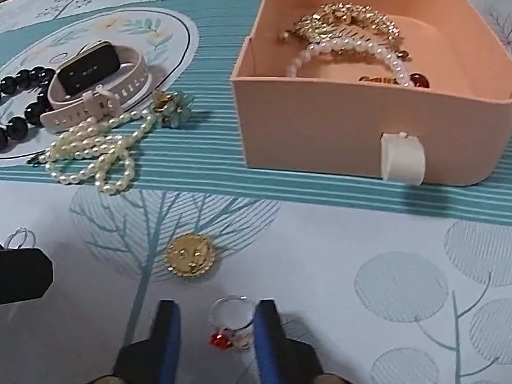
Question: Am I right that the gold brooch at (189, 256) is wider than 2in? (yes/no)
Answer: No

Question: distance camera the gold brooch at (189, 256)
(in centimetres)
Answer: Approx. 14.4cm

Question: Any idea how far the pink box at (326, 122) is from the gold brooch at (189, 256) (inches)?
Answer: Approx. 2.9in

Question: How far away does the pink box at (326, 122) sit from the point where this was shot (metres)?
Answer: Approx. 0.138m

